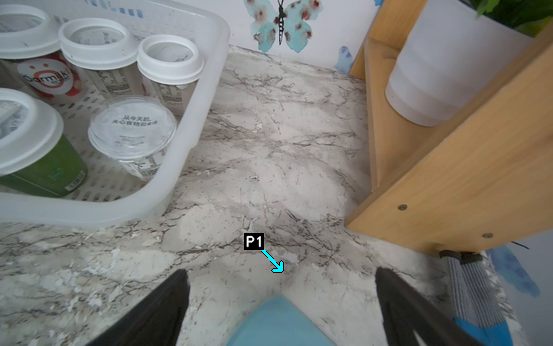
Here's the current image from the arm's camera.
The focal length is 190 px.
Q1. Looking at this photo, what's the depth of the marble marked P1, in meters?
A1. 0.208 m

